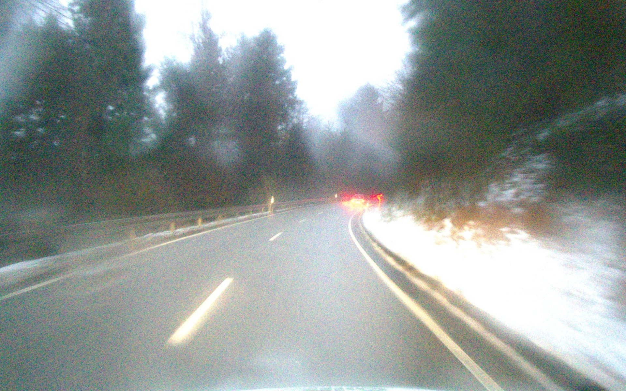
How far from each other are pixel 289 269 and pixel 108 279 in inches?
137

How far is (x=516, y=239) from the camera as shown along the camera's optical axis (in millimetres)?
12054

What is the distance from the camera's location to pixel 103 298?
7.55 meters

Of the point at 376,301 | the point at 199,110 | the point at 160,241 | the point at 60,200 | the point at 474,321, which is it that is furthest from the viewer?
the point at 199,110

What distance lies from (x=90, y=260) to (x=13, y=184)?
869 cm

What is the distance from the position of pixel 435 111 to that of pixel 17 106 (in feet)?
63.7

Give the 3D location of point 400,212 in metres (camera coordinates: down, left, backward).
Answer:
(1.00, -4.32, -27.74)

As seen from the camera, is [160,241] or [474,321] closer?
[474,321]

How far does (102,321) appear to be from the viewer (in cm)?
624

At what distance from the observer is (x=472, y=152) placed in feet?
65.1

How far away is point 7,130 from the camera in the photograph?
1953 cm

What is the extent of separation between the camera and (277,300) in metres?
7.65

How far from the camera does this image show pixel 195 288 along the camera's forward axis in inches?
331

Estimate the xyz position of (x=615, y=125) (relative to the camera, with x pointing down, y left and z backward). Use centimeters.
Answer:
(-151, -706, -1250)

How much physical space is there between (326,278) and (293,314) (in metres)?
2.71

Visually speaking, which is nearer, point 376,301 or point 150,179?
point 376,301

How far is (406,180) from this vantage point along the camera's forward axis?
3173 cm

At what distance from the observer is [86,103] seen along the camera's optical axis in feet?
73.9

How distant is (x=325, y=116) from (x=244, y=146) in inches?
847

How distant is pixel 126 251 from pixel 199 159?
1320 inches

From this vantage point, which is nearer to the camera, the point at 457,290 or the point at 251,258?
the point at 457,290

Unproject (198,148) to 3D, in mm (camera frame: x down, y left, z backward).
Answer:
(-3546, 10187, -44948)

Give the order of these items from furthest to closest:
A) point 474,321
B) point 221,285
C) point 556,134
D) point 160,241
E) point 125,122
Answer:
point 125,122, point 160,241, point 556,134, point 221,285, point 474,321
